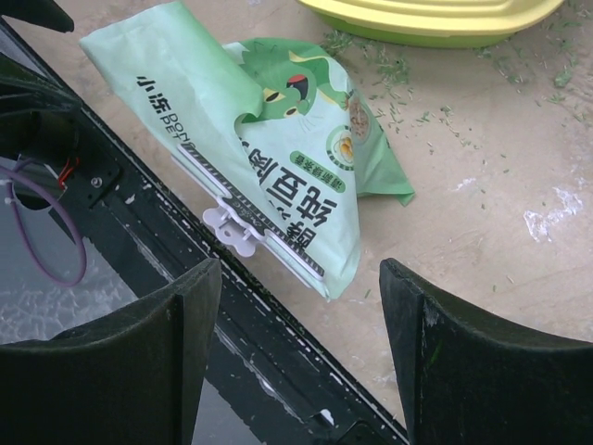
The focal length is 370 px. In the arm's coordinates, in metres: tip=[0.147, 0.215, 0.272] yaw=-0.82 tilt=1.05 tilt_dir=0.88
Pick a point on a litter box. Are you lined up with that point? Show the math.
Litter box: pixel (435, 23)
Where the gripper would land if it went straight down: (341, 271)
Gap right in the image ≈ 0.086 m
Gap up in the image ≈ 0.219 m
Image right, in the arm's axes = (cos(yaw), sin(yaw)) = (cos(-0.82), sin(-0.82)) = (0.682, -0.731)
Image up, in the arm's axes = (-sin(yaw), cos(yaw)) = (0.731, 0.682)
Move = gap right · image right + gap up · image up = 0.086 · (0.682, -0.731) + 0.219 · (0.731, 0.682) = (0.219, 0.086) m
Target = tip + move = (0.147, 0.215) + (0.219, 0.086) = (0.366, 0.301) m
Distance to move = √(0.219² + 0.086²) = 0.235 m
Lined up (within 0.02 m)? 0.235 ≥ 0.02, so no
